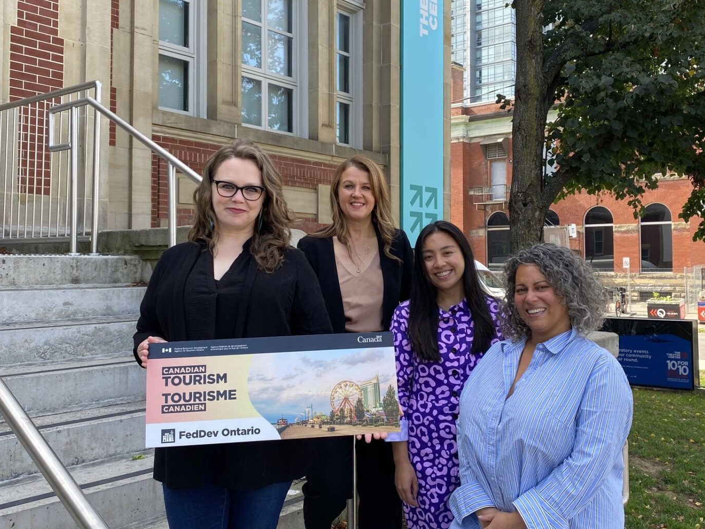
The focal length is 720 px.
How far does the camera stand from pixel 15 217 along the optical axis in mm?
6991

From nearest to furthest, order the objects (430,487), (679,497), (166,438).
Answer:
(166,438), (430,487), (679,497)

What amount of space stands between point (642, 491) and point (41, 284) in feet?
17.8

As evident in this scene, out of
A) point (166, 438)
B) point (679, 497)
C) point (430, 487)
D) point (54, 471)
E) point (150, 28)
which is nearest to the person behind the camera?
point (54, 471)

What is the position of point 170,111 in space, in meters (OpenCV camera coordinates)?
(-2.22, -1.88, 8.84)

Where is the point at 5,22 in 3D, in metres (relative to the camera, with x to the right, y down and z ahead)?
(-3.33, -2.33, 6.98)

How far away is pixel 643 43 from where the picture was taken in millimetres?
6919

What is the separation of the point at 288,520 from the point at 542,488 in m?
1.67

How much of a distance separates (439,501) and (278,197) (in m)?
1.22

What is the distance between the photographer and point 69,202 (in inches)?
248

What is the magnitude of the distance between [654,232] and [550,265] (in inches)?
1528

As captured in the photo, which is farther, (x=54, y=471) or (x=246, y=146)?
(x=246, y=146)

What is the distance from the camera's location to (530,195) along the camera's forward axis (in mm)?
6859

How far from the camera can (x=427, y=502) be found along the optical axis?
2605 mm

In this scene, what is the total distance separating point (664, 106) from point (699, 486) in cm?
370

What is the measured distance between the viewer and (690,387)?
1159 cm

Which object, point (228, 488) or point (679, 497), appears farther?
point (679, 497)

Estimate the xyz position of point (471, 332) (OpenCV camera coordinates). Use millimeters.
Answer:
(441, 250, 2659)

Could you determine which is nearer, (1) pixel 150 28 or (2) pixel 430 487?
(2) pixel 430 487

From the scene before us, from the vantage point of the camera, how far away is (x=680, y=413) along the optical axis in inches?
382

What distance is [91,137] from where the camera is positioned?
7.37 meters

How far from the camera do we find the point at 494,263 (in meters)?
43.0

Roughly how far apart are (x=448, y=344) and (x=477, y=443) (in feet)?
1.47
